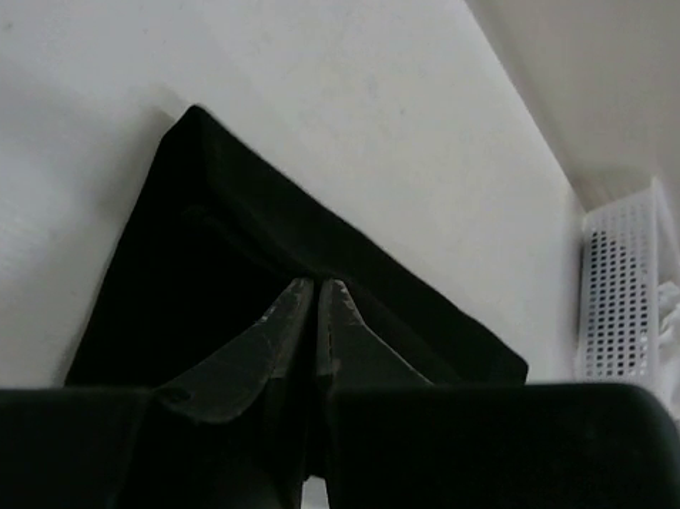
Q1. Is the surface at (349, 13) nearer the camera than the surface at (570, 56) is?
a: No
b: Yes
A1. b

Q2. Depth reading at the surface at (354, 187)?
a: 60.2 cm
b: 39.7 cm
A2. b

Q3. Work out how far the surface at (76, 284) is from the camera's viewpoint.
a: 37.3 cm
b: 23.6 cm
A3. b

Q4. Quick check: how far is the surface at (76, 284) from the surface at (354, 187)?
a: 89.4 cm
b: 21.2 cm
c: 10.3 cm
d: 43.5 cm
A4. b

Q5. please estimate depth for the surface at (227, 90)
a: 19.0 cm
b: 83.1 cm
c: 50.8 cm
d: 31.1 cm
A5. d

Q6. What distance separates the surface at (97, 255) from the camera?
a: 10.7 cm
b: 7.0 cm
c: 16.1 cm
d: 24.4 cm
A6. d

Q7. Distance between the surface at (349, 13) and the surface at (97, 255) please
a: 18.8 cm
b: 27.2 cm
A7. b

